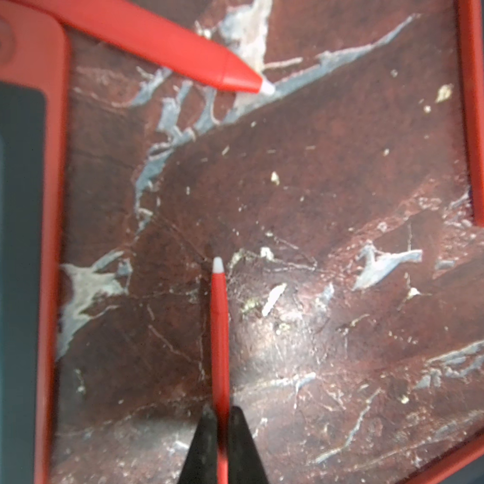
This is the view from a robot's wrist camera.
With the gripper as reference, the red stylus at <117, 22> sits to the left.
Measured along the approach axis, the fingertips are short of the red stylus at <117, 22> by 2.1 cm.
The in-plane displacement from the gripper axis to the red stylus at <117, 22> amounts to 2.4 cm to the left and 10.3 cm up.
